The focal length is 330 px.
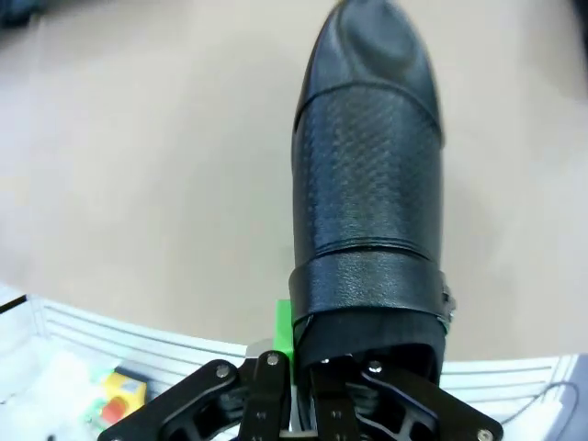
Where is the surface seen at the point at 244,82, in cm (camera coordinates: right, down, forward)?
(-4.1, -11.8, 25.6)

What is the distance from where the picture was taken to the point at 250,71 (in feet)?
0.831

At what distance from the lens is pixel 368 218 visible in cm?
11.3

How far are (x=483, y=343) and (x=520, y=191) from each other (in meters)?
0.148

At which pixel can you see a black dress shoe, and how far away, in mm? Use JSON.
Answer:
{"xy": [367, 184], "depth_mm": 116}

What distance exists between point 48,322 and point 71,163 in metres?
0.448

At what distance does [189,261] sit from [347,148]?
0.221 metres

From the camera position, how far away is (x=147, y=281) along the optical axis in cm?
30.9

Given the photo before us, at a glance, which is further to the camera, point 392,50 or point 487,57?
point 487,57

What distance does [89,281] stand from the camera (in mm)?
323

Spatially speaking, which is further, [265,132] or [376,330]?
[265,132]

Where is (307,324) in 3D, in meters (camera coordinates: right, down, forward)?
(0.004, 0.033, 0.110)

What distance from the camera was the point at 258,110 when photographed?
0.260 meters

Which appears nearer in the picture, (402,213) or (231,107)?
(402,213)

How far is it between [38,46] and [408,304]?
455 millimetres

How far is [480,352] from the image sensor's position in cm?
27.7

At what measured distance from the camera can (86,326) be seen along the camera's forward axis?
1.683ft

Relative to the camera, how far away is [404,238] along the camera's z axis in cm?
11.2
